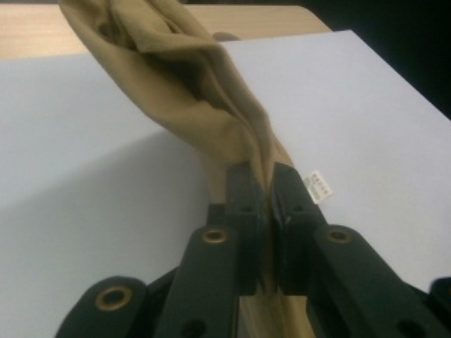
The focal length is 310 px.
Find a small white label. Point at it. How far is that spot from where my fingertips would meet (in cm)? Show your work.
Where the fingertips would meet: at (256, 189), depth: about 11.4 cm
Small white label: at (317, 186), depth: about 26.5 cm
Ahead = object depth - fingertip depth = 26.5 - 11.4 = 15.1 cm
Right of the fingertips: about 6.6 cm
Down from the fingertips: about 0.8 cm
Straight-line distance = sqrt(ahead^2 + right^2 + down^2) = sqrt(15.1^2 + 6.6^2 + 0.8^2) = 16.5 cm
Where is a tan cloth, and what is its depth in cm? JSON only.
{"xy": [162, 58], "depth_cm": 10.7}
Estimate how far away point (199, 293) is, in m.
0.054
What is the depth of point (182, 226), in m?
0.198
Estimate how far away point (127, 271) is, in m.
0.170
